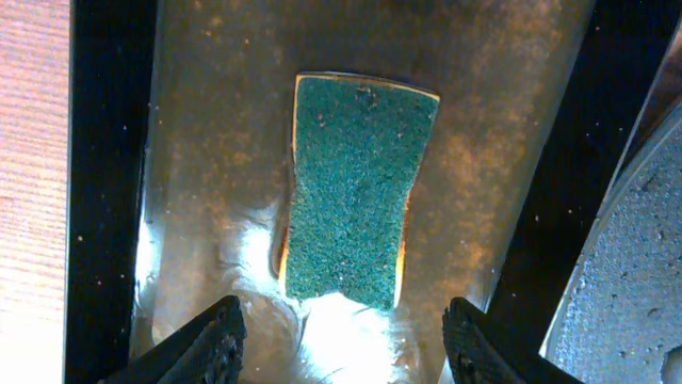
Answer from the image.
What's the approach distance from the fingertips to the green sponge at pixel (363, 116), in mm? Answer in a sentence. The axial distance from the jaws to the green sponge at pixel (363, 116) is 53 millimetres.
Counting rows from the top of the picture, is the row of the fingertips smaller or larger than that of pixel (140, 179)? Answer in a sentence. The row number is larger for the fingertips.
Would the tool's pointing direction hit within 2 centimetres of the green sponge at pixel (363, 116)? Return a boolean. False
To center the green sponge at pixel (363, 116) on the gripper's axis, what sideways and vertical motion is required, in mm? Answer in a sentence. In the end effector's frame, pointing the fingers straight at the green sponge at pixel (363, 116) calls for a shift of 8 millimetres right and 42 millimetres up.
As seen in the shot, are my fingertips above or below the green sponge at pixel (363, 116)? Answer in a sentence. In the shot, the fingertips are below the green sponge at pixel (363, 116).
